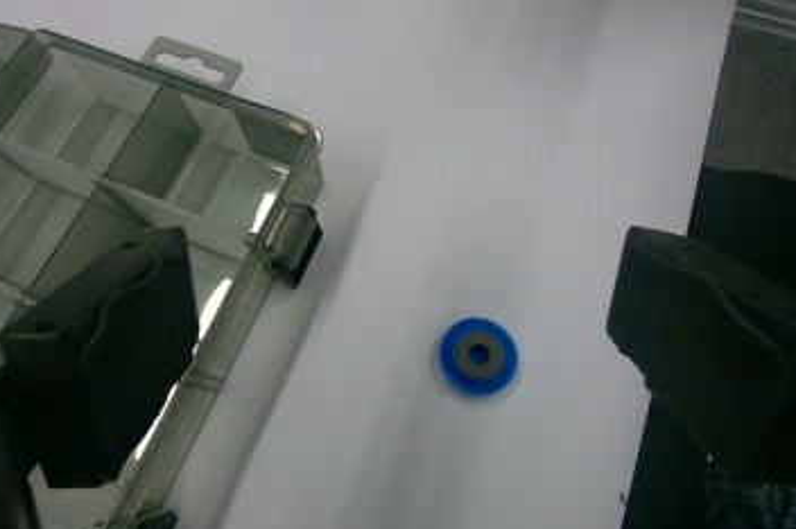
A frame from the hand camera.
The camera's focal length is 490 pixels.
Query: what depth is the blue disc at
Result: 7.3 in
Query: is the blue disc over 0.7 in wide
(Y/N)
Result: Y
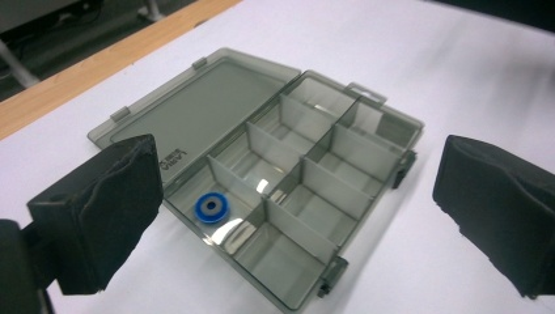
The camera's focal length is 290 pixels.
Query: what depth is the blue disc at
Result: 9.8 in
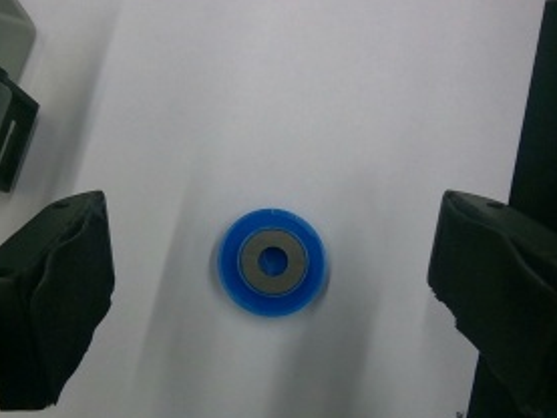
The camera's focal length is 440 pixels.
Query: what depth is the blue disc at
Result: 4.7 in
